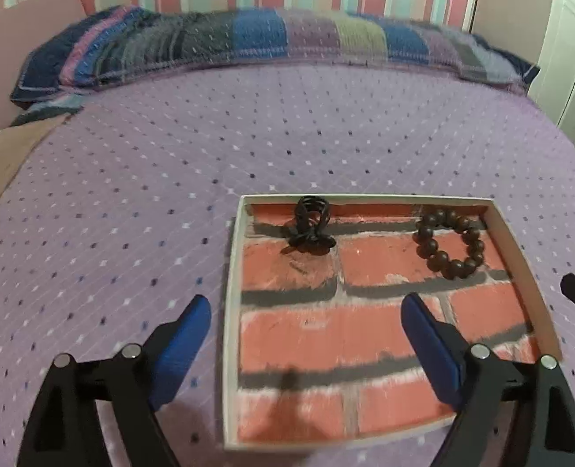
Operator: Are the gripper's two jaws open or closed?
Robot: The gripper's jaws are open.
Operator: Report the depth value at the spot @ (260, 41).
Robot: Around 66.2 centimeters.
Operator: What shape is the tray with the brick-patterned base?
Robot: Rectangular
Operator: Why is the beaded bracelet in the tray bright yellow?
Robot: It isn't yellow; it's dark.
